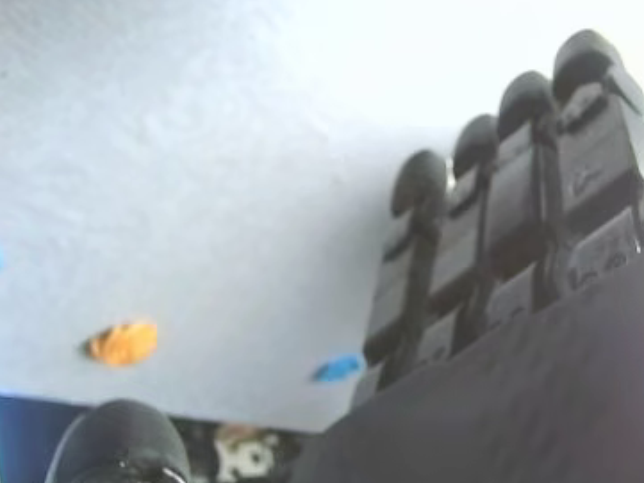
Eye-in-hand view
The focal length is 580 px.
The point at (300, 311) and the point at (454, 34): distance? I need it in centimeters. Between the point at (300, 311) and the point at (454, 34), the distance is 27.4 centimetres.
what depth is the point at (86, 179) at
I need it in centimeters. The point at (86, 179) is at a depth of 28.7 centimetres.
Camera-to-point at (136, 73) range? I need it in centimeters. Looking through the camera, the point at (136, 73) is about 24.9 centimetres away.
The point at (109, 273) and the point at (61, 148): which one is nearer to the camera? Between the point at (109, 273) and the point at (61, 148), the one closer to the camera is the point at (61, 148).
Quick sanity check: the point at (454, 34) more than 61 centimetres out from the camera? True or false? false
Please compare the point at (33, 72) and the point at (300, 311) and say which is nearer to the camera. Looking at the point at (33, 72) and the point at (300, 311), the camera sits closer to the point at (33, 72).
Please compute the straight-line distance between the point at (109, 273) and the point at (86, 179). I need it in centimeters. The point at (86, 179) lies at a distance from the point at (109, 273) of about 8.3 centimetres.
